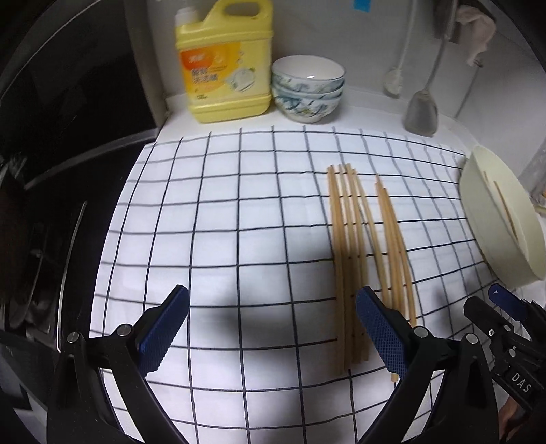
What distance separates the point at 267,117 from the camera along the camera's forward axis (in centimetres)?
32.8

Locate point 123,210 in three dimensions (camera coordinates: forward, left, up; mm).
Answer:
(210, 185, 21)

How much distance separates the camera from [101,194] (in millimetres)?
241

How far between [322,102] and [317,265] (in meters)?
0.234

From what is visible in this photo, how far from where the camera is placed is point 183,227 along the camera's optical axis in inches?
8.32

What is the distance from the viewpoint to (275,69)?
0.247m

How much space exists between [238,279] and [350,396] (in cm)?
15.3

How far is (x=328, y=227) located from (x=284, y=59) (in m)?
0.290

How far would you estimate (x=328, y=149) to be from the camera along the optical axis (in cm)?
27.6

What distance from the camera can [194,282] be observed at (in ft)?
0.601

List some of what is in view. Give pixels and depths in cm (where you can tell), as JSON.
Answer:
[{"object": "yellow detergent jug", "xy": [225, 61], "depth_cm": 21.9}, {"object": "white checked cloth", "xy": [222, 222], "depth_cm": 21.7}, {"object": "dark appliance", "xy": [68, 136]}]

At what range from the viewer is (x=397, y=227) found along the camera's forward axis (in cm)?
22.0

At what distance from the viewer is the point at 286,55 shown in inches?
11.00

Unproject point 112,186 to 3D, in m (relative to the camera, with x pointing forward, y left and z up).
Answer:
(0.248, 0.247, 0.065)

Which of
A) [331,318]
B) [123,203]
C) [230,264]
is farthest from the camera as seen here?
[123,203]

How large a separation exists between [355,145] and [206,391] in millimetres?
354

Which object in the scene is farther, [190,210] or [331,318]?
[190,210]

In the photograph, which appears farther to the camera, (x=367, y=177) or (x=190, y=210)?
(x=367, y=177)
